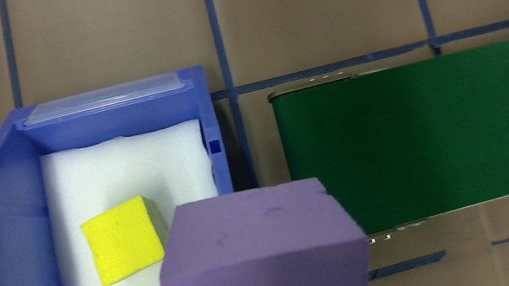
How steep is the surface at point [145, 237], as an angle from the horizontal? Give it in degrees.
3

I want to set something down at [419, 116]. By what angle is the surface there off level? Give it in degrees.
0

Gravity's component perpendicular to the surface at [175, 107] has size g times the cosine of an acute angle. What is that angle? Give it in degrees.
67

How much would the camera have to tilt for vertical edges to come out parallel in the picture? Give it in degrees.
80

